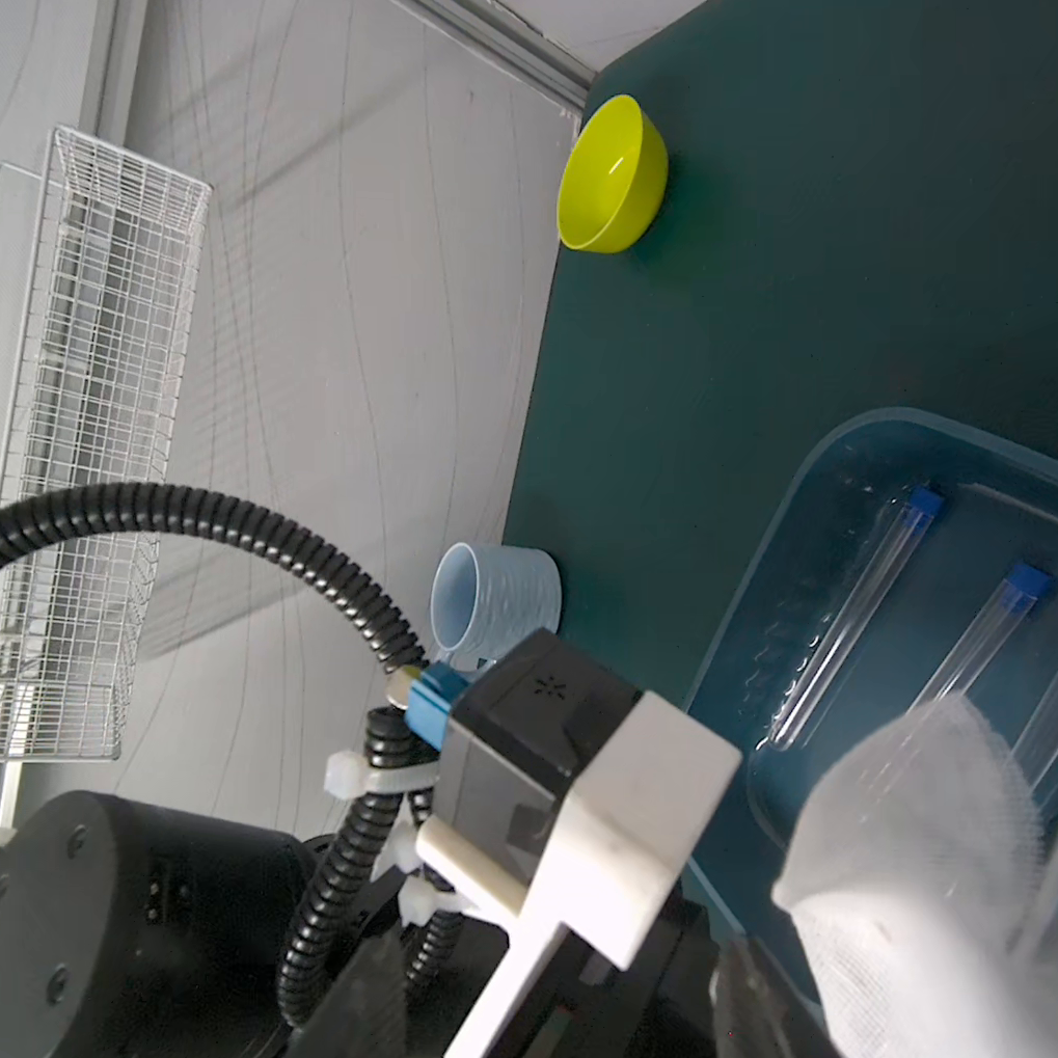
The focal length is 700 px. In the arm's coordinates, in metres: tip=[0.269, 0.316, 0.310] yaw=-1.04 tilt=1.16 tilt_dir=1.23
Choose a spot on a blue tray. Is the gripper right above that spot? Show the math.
Blue tray: at (757, 645)
Spot straight below the gripper: (825, 946)
Gap right in the picture ≈ -0.161 m
Gap up in the picture ≈ 0.112 m
Picture right, in the arm's axes = (cos(yaw), sin(yaw)) = (cos(-1.04), sin(-1.04)) = (0.506, -0.862)
Picture up, in the arm's axes = (-sin(yaw), cos(yaw)) = (0.862, 0.506)
Move = gap right × picture right + gap up × picture up = -0.161 × (0.506, -0.862) + 0.112 × (0.862, 0.506) = (0.015, 0.195) m
New position = tip + move = (0.269, 0.316) + (0.015, 0.195) = (0.284, 0.511) m
Distance to move = √(0.015² + 0.195²) = 0.196 m
Lined up (within 0.02 m)? 0.196 ≥ 0.02, so no
